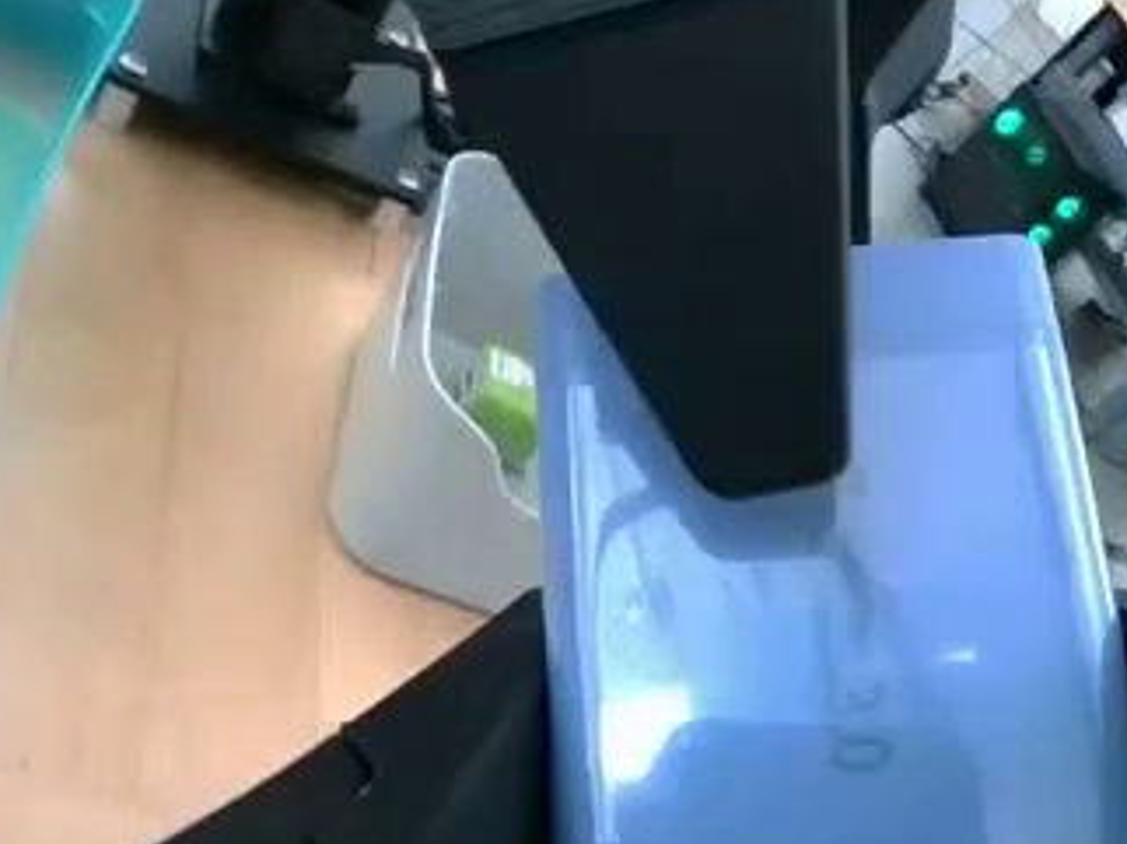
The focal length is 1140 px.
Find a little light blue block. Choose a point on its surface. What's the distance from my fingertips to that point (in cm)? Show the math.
Where the fingertips would meet: at (842, 644), depth ≈ 10.9 cm
Little light blue block: at (848, 733), depth ≈ 8.2 cm
Ahead = object depth - fingertip depth = 8.2 - 10.9 = -2.7 cm
Right of the fingertips ≈ -0.2 cm
Down from the fingertips ≈ 0.2 cm
Distance = √(ahead² + right² + down²) = √((-2.7)² + (-0.2)² + 0.2²) = 2.7 cm
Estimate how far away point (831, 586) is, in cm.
8.6
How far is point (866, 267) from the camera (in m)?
0.10
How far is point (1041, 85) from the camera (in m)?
3.63
